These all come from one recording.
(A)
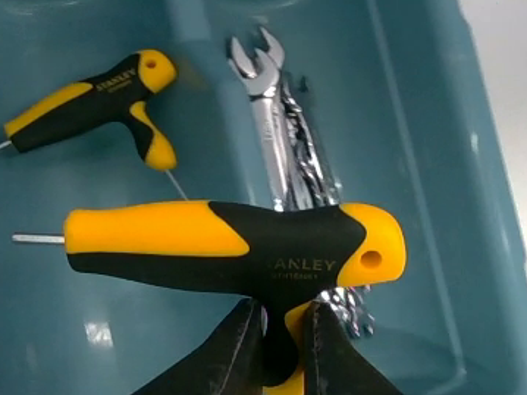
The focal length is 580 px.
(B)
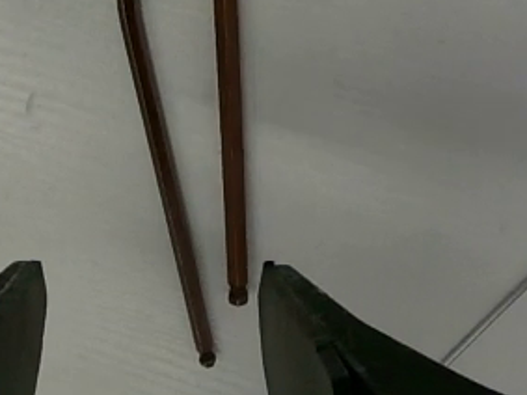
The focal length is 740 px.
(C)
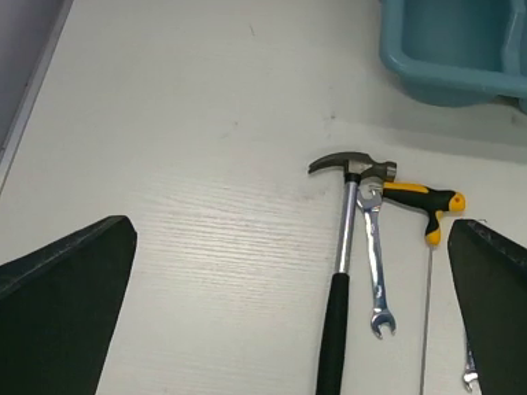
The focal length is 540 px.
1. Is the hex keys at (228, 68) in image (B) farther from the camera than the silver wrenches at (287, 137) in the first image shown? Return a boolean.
False
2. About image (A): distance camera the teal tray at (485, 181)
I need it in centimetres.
29.3
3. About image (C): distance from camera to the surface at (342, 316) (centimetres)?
44.2
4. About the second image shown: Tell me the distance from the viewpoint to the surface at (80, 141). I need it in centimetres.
19.8
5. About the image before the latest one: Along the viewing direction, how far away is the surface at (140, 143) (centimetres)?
19.8
